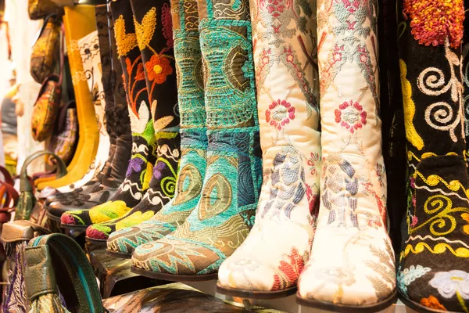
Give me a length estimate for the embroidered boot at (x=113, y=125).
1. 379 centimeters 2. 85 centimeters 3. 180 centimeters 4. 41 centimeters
4

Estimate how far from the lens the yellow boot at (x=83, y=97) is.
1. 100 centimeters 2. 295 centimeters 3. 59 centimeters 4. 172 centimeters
4

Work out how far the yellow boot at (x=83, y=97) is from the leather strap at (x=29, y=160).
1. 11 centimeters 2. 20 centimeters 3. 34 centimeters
2

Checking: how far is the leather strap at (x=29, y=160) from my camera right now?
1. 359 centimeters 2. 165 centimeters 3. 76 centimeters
2

